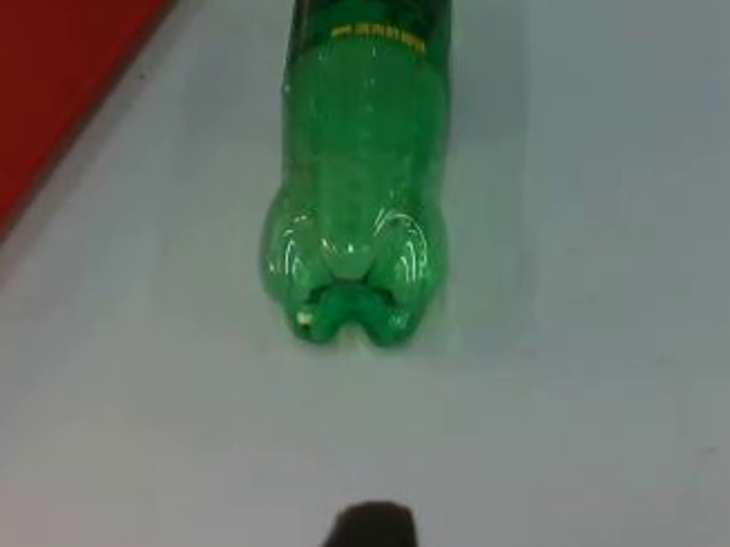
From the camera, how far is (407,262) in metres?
0.446

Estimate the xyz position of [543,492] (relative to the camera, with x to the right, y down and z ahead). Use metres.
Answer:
(0.056, 0.069, 0.430)

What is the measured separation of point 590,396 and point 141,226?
18.0 centimetres

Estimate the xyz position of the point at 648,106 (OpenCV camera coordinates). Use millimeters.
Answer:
(112, -66, 528)

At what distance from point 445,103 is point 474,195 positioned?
0.120 feet

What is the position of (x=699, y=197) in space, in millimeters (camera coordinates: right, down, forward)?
(124, -28, 498)

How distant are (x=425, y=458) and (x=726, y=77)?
20.9cm

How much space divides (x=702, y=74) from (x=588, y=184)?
0.076m

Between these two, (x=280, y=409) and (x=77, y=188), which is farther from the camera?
(x=77, y=188)

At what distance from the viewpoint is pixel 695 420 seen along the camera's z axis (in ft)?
1.446

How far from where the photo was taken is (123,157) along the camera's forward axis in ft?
1.760

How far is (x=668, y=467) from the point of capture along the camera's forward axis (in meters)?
0.431

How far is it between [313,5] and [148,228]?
0.103 m

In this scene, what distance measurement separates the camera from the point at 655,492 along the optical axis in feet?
1.399

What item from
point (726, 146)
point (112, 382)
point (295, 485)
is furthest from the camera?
point (726, 146)

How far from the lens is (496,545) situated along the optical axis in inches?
16.57

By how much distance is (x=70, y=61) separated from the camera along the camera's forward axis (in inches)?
22.33

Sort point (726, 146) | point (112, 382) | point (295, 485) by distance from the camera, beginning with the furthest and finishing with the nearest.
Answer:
point (726, 146) → point (112, 382) → point (295, 485)

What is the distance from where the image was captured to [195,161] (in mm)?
532

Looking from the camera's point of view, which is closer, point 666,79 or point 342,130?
point 342,130

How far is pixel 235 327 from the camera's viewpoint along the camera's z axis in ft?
1.581

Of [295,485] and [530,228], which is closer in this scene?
[295,485]

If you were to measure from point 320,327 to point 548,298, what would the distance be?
8.2cm
